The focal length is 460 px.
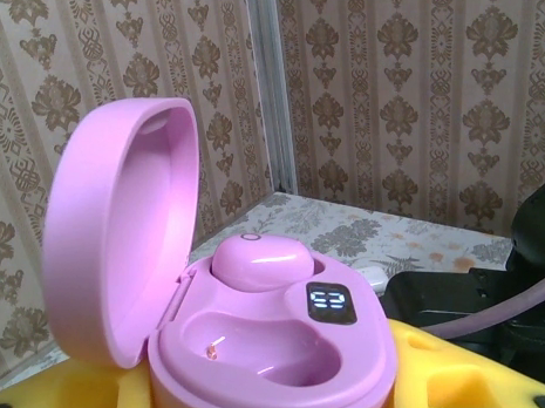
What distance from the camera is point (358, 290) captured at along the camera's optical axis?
0.294ft

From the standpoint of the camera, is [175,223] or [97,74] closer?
[175,223]

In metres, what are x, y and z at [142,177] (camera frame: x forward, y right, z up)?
(0.092, -0.026, 0.005)

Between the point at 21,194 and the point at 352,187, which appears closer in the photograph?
the point at 21,194

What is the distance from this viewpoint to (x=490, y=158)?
0.724m

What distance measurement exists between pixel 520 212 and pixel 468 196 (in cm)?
54.3

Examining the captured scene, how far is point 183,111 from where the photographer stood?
3.66 inches

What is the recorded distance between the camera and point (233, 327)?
0.079m

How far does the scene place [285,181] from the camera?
98.6cm

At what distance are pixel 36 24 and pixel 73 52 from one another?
5.6cm

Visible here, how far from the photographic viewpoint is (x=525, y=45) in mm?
627

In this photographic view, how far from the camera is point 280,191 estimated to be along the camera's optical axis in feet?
3.272

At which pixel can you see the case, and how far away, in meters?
[270,368], 0.075 meters

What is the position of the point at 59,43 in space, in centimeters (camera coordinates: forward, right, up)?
(57.1, -27.5, 20.6)

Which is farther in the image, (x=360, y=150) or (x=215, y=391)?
(x=360, y=150)

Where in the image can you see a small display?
(331, 301)

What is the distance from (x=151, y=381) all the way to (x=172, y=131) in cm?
5.2

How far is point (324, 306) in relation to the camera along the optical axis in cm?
8.3

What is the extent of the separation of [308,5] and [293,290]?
0.800 meters
